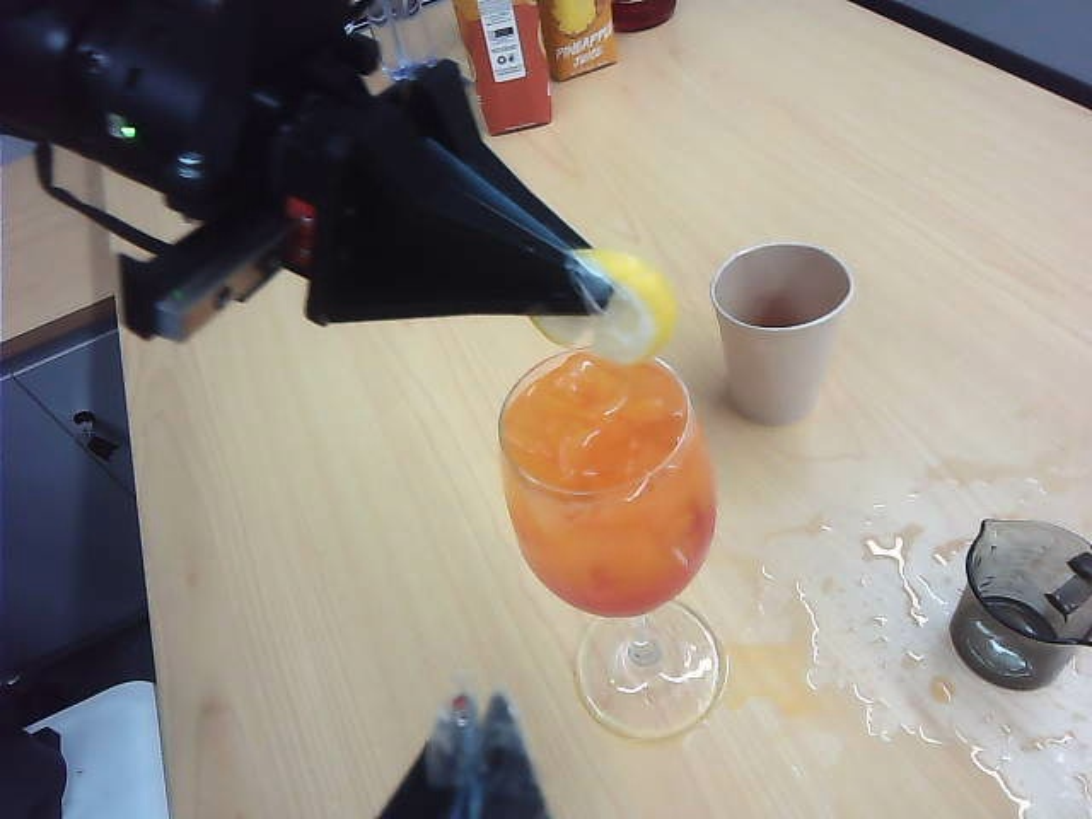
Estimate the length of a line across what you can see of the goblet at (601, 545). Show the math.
Real span ≈ 6.8 cm
Edges: (522, 551), (712, 537)
Span in pixels = √((712 − 522)² + (551 − 537)²) = 191 px
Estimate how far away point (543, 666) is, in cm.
41.3
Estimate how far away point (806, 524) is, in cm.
44.0
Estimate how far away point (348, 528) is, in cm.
49.5
